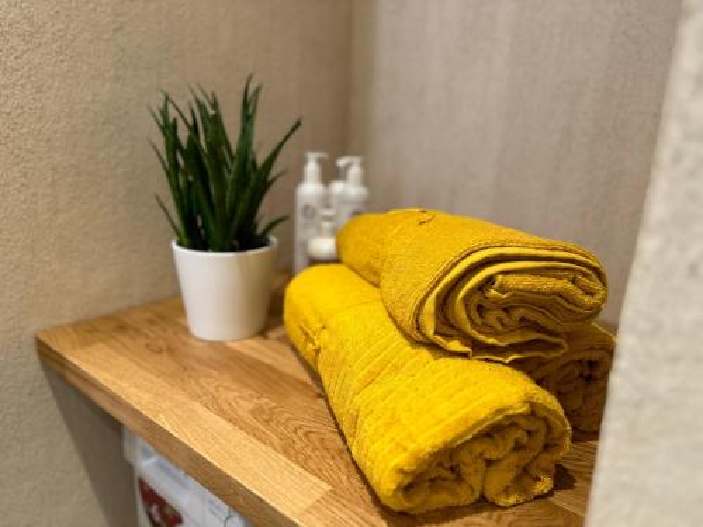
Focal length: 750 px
<question>Tell me the distance from the viewpoint to the potted plant at (220, 214).</question>
<answer>89 cm</answer>
<question>Tell me the distance from the viewpoint to the yellow rolled towel at (422, 402).</question>
<answer>65 cm</answer>
<question>Tell me the distance from the viewpoint to the clear bottle with white liquid at (308, 208).</question>
<answer>106 cm</answer>
<question>Tell me the distance from the viewpoint to the white ceramic plant pot at (225, 290).</question>
<answer>91 cm</answer>
<question>open gripper how much for the white ceramic plant pot at (225, 290)?</question>
<answer>11 cm</answer>
<question>real length of the clear bottle with white liquid at (308, 208)?</question>
<answer>17 cm</answer>
<question>width of the yellow rolled towel at (422, 402)?</question>
<answer>14 cm</answer>
